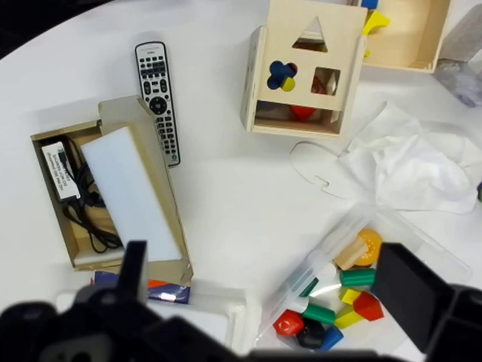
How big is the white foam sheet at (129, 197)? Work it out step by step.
Physical size ≈ 23.3 cm
Edges: (103, 136), (157, 261)
Size in the image = sqrt((157 - 103)^2 + (261 - 136)^2) = 136 px
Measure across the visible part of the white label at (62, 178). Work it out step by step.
Physical size ≈ 10.2 cm
Edges: (51, 144), (69, 197)
Size in the image = sqrt((69 - 51)^2 + (197 - 144)^2) = 56 px
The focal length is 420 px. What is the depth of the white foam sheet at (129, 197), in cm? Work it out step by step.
Distance = focal length * physical size / size in the image = 420 * 23.3 / 136 = 72.0 cm
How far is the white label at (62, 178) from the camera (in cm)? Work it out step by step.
Distance = focal length * physical size / size in the image = 420 * 10.2 / 56 = 76.5 cm
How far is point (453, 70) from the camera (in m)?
0.634
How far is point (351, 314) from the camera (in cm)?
83.9
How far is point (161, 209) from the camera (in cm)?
70.5
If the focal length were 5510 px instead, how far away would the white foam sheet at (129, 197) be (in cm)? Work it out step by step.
Distance = focal length * physical size / size in the image = 5510 * 23.3 / 136 = 944.0 cm
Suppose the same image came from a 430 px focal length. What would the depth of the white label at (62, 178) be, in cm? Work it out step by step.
Distance = focal length * physical size / size in the image = 430 * 10.2 / 56 = 78.3 cm
